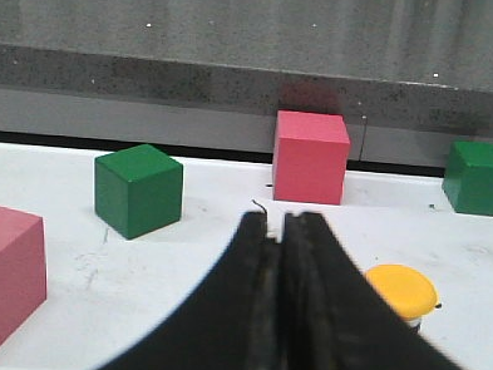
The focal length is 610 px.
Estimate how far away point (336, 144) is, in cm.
50.8
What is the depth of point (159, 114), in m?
0.577
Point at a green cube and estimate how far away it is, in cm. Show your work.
Location: (136, 181)
Endpoints: (138, 146), (138, 235)
Size in pixels = 235 - 146 = 89 px
Physical size ≈ 6.9 cm
Depth = focal length · physical size / size in pixels = 610 · 6.9 / 89 = 47.3 cm
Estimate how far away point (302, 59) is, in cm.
59.7
